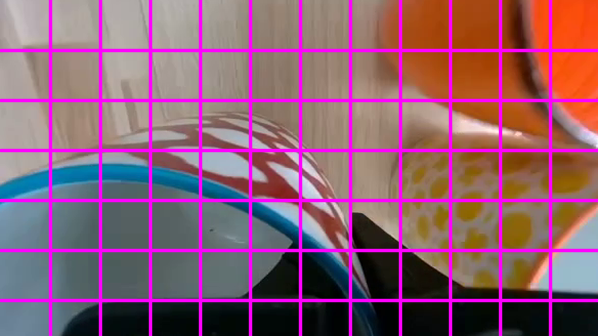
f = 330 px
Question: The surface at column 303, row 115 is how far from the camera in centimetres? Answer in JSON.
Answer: {"result_cm": 17.1}

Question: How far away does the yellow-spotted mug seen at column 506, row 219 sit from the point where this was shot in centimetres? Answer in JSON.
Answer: {"result_cm": 10.0}

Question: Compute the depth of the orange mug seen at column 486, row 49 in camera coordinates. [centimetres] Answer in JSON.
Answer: {"result_cm": 8.2}

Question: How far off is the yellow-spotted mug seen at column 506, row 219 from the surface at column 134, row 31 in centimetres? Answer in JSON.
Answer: {"result_cm": 20.1}

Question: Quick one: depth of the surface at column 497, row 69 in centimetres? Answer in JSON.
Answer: {"result_cm": 8.1}

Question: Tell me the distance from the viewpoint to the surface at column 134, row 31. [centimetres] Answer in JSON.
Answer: {"result_cm": 18.7}

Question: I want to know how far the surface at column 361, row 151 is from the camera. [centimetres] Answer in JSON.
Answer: {"result_cm": 18.2}

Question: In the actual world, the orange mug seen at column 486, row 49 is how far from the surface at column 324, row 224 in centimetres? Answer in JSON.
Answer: {"result_cm": 6.0}

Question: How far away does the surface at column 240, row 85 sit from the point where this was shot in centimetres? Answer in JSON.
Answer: {"result_cm": 16.2}

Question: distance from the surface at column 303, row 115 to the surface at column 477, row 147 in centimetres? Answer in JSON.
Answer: {"result_cm": 8.3}

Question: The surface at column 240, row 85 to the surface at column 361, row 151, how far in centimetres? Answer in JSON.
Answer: {"result_cm": 7.3}

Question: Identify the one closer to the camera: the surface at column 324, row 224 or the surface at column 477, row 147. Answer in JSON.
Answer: {"result": "surface at column 324, row 224"}

